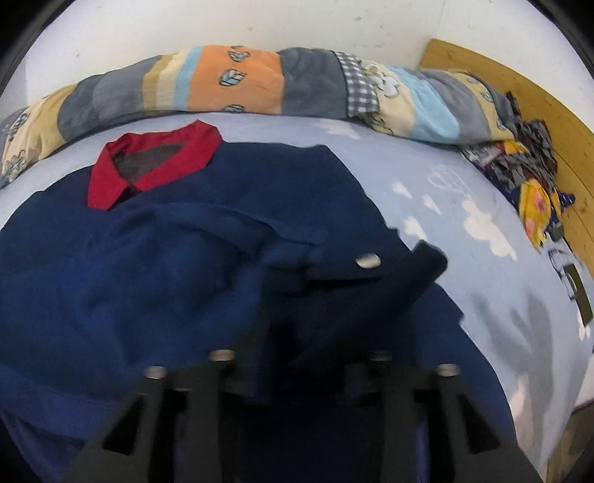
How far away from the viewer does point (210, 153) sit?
201 millimetres

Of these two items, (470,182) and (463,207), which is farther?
(470,182)

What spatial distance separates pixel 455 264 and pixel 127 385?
25.9 cm

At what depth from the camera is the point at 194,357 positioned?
0.09 metres

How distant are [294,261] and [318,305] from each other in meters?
0.03

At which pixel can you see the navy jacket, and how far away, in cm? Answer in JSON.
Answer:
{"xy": [148, 260], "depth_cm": 11.7}

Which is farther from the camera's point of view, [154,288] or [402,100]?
[402,100]

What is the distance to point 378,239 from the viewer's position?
0.501 feet

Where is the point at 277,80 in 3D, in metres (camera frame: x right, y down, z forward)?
(-0.032, -0.264, 0.290)

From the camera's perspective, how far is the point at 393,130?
0.36 meters

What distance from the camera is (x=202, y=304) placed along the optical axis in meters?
0.11

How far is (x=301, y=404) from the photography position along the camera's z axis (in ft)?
0.29

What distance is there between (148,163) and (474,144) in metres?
0.61

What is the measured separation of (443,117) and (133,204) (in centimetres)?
52.1

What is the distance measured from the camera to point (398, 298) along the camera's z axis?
86 mm

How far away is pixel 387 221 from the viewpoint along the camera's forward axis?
7.83 inches

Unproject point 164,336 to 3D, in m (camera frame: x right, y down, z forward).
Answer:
(-0.067, 0.043, 0.097)

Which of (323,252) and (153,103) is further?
(153,103)
